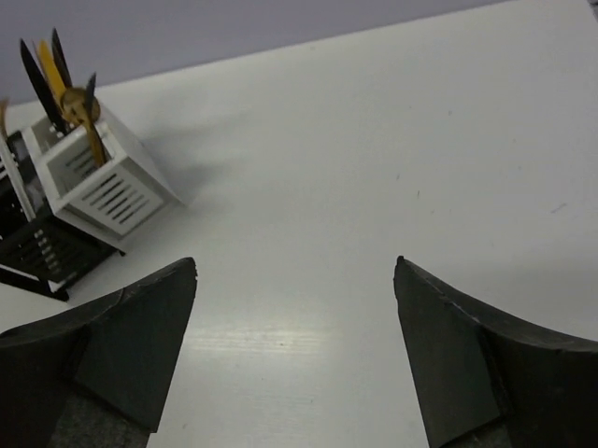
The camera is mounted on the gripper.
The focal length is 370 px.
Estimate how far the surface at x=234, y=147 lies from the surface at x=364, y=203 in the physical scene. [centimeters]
22.9
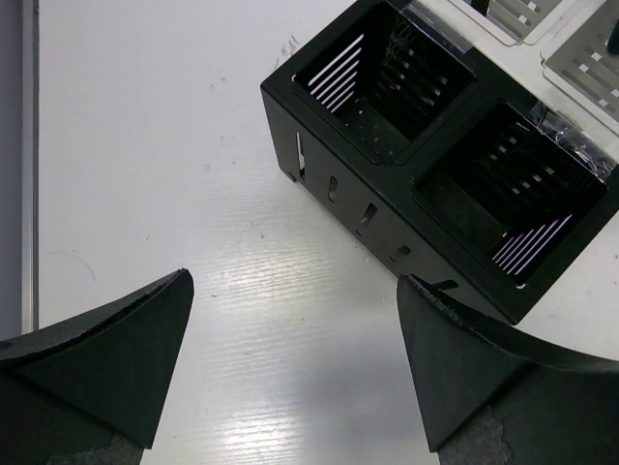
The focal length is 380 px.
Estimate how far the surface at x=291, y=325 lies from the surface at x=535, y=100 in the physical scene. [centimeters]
23.4
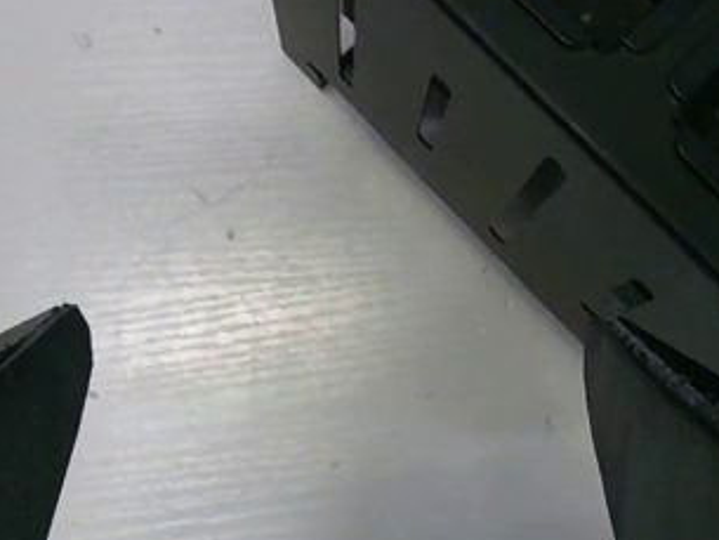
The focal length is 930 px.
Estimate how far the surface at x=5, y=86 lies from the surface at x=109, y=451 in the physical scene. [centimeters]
12.4
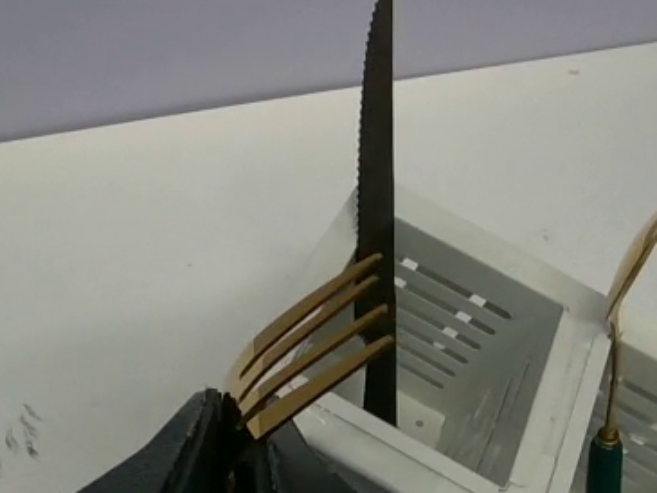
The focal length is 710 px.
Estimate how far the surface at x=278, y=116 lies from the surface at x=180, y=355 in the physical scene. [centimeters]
18.1
